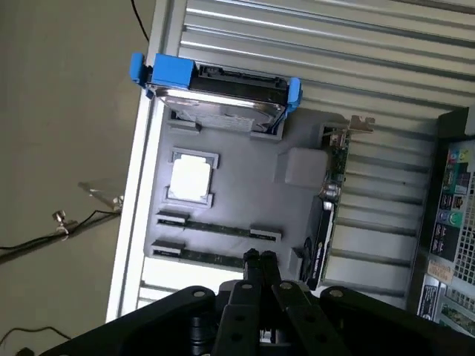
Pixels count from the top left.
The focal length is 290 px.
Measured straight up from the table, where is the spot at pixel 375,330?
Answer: 26.7 cm.
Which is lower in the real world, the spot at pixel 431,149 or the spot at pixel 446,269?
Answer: The spot at pixel 431,149.
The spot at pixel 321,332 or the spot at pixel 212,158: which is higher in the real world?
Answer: The spot at pixel 321,332.
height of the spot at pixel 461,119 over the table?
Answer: 4.2 cm.
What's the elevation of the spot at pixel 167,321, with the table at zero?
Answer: 26.9 cm.
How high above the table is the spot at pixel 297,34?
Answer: 0.0 cm.
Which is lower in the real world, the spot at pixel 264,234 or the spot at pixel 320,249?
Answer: The spot at pixel 264,234.
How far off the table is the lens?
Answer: 35.6 cm.
